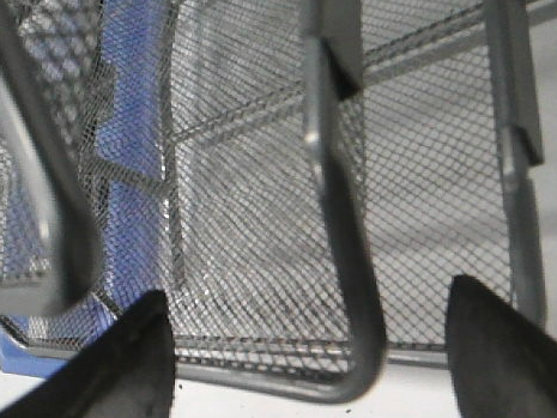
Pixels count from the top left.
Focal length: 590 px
> what depth is the spot at (478, 320) at
(in mm) Tell me briefly.
97 mm.
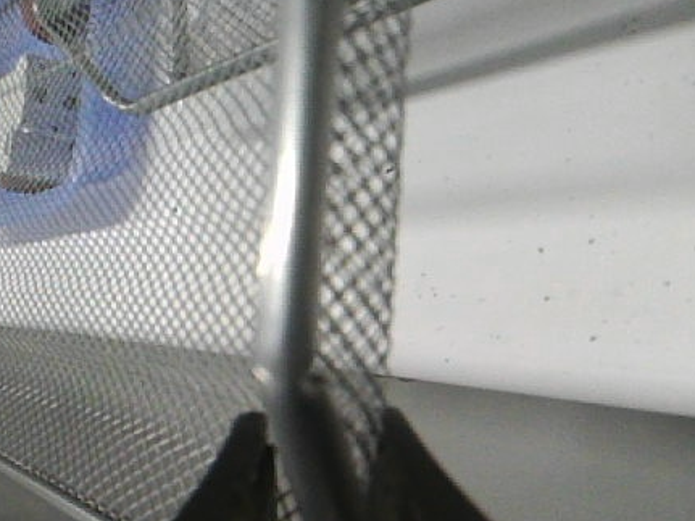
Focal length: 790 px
> what depth is the spot at (271, 297) at
(in mm) Tell me briefly.
74 mm.
